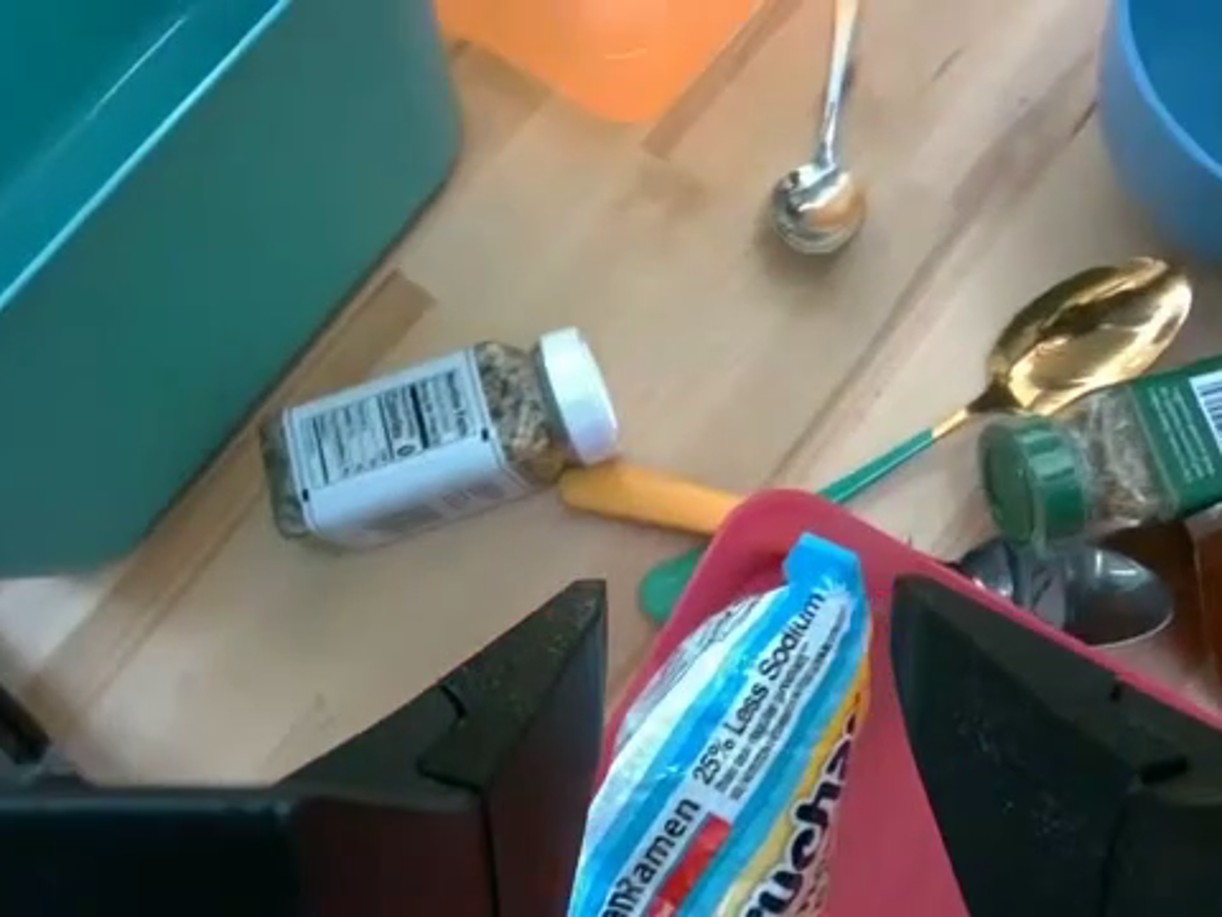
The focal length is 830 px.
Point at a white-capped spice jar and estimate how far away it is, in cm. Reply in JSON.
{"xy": [436, 439], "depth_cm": 25.2}
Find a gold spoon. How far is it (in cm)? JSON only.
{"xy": [1075, 332], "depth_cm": 26.0}
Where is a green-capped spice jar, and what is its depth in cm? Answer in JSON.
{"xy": [1197, 439], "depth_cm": 23.2}
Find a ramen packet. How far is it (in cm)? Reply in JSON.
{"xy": [729, 739], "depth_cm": 16.2}
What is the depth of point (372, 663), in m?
0.281
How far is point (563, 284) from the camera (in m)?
0.309
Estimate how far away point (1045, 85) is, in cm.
31.3
